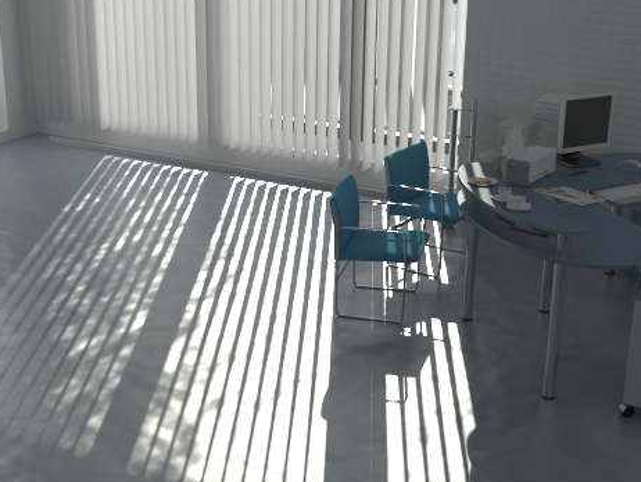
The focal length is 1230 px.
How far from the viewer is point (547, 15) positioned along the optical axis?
27.5ft

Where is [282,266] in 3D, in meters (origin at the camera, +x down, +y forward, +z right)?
(0.16, 7.90, -0.25)

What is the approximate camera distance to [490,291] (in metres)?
7.53

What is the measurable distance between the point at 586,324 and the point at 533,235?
3.70ft

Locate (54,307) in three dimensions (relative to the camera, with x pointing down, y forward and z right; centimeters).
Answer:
(39, 717, -156)

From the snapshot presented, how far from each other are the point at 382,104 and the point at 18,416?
14.3ft

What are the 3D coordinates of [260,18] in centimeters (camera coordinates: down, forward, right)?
(-180, 1015, -49)

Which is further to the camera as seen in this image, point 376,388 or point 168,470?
point 376,388

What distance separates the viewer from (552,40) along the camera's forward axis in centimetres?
841

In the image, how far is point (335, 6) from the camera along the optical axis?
925 centimetres

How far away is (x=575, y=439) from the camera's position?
5719mm

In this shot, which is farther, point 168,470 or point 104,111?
point 104,111

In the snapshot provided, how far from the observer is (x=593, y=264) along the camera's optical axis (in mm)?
5771

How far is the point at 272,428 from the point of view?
578 cm

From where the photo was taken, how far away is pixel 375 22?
9.20 m

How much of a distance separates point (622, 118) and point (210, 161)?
138 inches

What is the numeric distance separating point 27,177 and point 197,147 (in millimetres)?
1446

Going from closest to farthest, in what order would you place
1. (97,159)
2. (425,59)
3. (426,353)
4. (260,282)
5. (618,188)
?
(426,353) → (618,188) → (260,282) → (425,59) → (97,159)

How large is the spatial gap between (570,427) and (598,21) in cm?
338

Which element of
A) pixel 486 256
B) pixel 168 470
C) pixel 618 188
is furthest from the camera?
pixel 486 256

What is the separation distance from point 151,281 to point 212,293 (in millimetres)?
443

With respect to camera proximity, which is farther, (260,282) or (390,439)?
(260,282)

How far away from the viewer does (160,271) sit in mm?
7772
